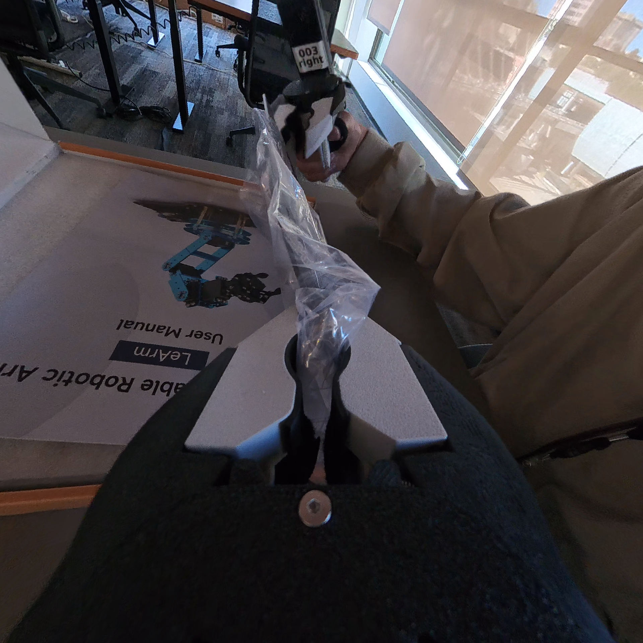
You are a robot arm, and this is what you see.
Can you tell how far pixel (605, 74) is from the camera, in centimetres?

144.4 cm

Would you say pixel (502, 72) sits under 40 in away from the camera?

no

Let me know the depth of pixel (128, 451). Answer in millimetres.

63 mm

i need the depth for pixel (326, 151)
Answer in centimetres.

31.7 cm

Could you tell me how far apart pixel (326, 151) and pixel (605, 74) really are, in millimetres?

2197 mm

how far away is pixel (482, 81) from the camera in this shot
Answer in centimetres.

216.2 cm

